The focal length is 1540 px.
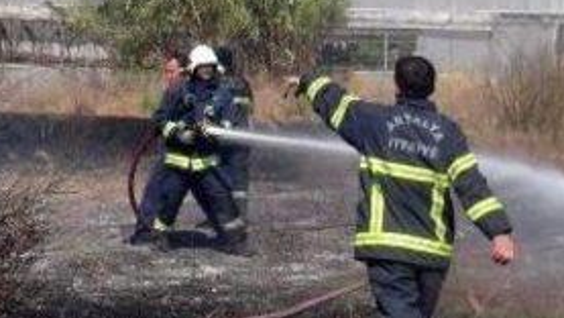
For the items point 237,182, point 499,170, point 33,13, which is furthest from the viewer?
point 33,13

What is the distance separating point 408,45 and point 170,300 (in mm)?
25209

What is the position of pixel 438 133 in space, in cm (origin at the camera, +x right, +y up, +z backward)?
(63, 10, -616)

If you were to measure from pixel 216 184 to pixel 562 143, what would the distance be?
8660mm

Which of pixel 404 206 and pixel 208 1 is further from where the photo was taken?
pixel 208 1

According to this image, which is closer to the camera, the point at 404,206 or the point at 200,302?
the point at 404,206

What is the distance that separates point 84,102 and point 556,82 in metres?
7.67

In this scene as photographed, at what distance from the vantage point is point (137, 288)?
30.7ft

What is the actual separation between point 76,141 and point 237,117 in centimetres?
856

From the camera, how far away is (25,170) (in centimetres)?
1560

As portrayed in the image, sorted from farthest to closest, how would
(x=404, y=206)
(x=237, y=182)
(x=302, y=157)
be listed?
(x=302, y=157) → (x=237, y=182) → (x=404, y=206)

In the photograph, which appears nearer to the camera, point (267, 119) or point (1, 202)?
point (1, 202)

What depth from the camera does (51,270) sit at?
983 centimetres

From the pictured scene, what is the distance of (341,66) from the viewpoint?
29145mm

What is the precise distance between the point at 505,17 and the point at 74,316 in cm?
2635

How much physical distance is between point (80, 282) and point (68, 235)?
216 cm

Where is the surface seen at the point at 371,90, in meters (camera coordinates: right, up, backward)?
(1.51, 1.15, -25.88)

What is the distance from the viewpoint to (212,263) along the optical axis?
10405 millimetres

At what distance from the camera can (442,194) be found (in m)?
6.18

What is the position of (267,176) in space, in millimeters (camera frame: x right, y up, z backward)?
(-157, -190, -16863)

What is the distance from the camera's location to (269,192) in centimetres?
1531

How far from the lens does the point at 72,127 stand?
19114 millimetres

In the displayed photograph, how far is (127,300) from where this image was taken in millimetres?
8950
